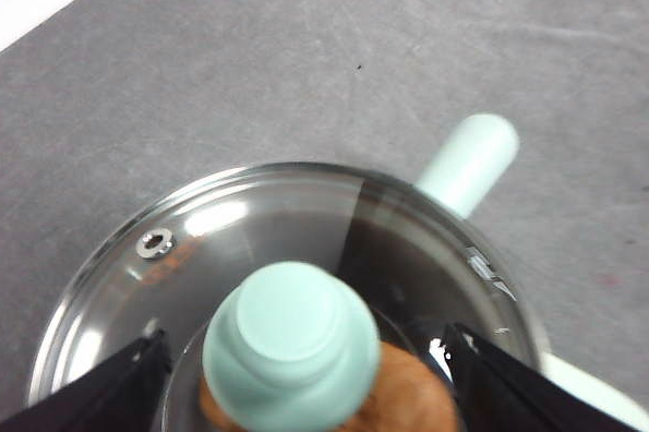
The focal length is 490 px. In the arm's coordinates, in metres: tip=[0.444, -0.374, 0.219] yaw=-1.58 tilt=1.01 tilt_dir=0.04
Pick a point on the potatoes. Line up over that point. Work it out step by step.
Potatoes: pixel (387, 430)
Going straight down, the gripper lands at: (312, 342)
Error right in the image ≈ 0.019 m
Error up in the image ≈ -0.012 m
Image right, in the arm's axes = (cos(yaw), sin(yaw)) = (cos(-1.58), sin(-1.58)) = (-0.009, -1.000)
Image up, in the arm's axes = (-sin(yaw), cos(yaw)) = (1.000, -0.009)
Move = error right × image right + error up × image up = 0.019 × (-0.009, -1.000) + (-0.012) × (1.000, -0.009) = (-0.012, -0.019) m
New position = tip + move = (0.444, -0.374) + (-0.012, -0.019) = (0.432, -0.393) m
Length of the move = √((-0.012)² + (-0.019)²) = 0.022 m
Already lined up (within 0.02 m)? 0.022 ≥ 0.02, so no
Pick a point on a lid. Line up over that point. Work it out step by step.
Lid: pixel (225, 246)
Going straight down, the gripper lands at: (312, 342)
Error right in the image ≈ -0.036 m
Error up in the image ≈ 0.055 m
Image right, in the arm's axes = (cos(yaw), sin(yaw)) = (cos(-1.58), sin(-1.58)) = (-0.009, -1.000)
Image up, in the arm's axes = (-sin(yaw), cos(yaw)) = (1.000, -0.009)
Move = error right × image right + error up × image up = -0.036 × (-0.009, -1.000) + 0.055 × (1.000, -0.009) = (0.055, 0.036) m
New position = tip + move = (0.444, -0.374) + (0.055, 0.036) = (0.499, -0.338) m
Length of the move = √(0.055² + 0.036²) = 0.066 m
Already lined up (within 0.02 m)? 0.066 ≥ 0.02, so no
